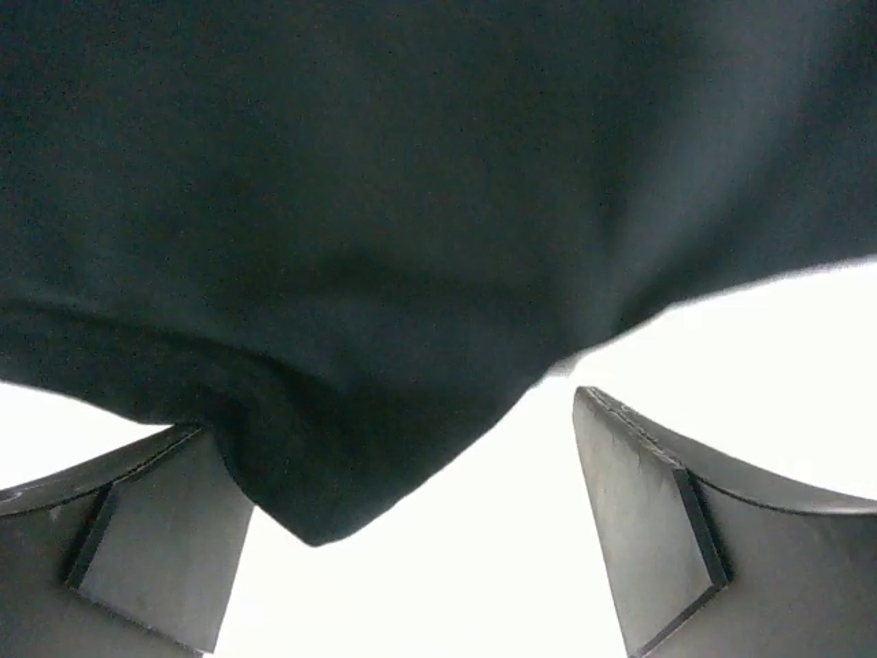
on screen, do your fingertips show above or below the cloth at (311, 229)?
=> In the frame, the fingertips are below the cloth at (311, 229).
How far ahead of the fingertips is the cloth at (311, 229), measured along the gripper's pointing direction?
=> Around 1.9 centimeters forward.
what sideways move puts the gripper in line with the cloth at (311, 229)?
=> It's 2.5 centimeters to the left.
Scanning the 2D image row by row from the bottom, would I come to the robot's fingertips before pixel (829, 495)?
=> No.
